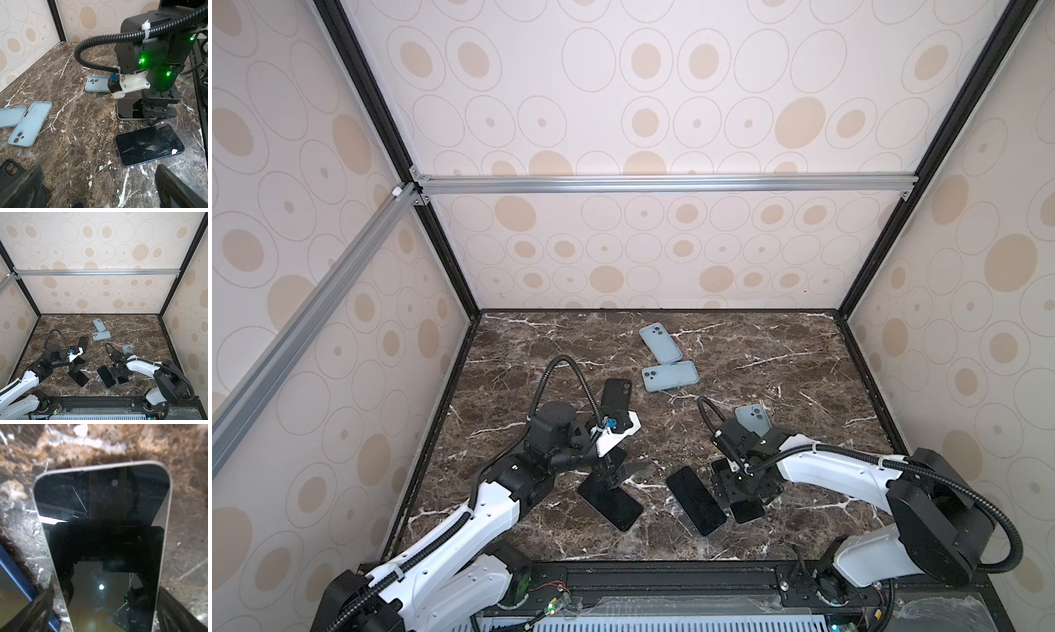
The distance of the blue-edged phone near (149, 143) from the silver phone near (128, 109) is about 0.106 m.
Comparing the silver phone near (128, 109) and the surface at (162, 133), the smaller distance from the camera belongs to the surface at (162, 133).
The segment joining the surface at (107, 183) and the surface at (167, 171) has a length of 0.197 m.
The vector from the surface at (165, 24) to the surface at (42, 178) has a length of 0.199 m.
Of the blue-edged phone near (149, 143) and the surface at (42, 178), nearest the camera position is the surface at (42, 178).
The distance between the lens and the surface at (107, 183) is 0.242 m.
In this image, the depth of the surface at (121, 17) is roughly 0.609 m.
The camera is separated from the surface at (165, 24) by 0.145 m.
